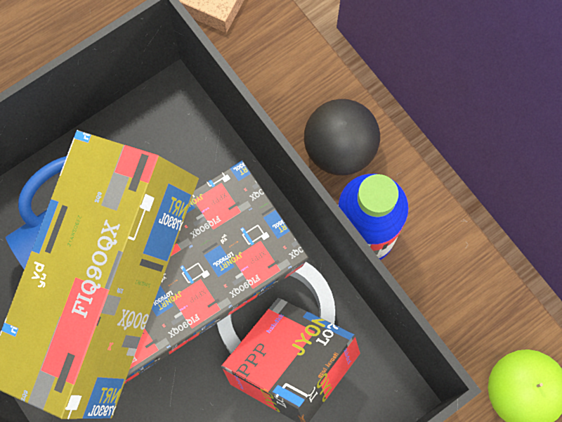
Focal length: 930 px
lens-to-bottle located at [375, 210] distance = 703 mm
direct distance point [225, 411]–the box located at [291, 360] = 94 mm
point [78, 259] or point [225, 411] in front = Point [78, 259]
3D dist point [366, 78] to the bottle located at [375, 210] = 1193 mm
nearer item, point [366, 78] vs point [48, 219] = Point [48, 219]
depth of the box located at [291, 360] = 722 mm
